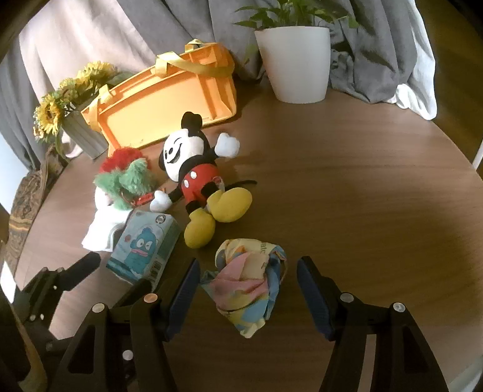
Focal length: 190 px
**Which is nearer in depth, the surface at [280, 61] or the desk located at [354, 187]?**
the desk located at [354, 187]

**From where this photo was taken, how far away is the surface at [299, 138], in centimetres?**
24.2 cm

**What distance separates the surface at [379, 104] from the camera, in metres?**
0.287 m

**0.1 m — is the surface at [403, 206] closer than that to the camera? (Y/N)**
N

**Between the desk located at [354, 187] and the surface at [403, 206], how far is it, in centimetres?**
5.7 cm

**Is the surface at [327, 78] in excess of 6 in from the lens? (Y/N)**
Y

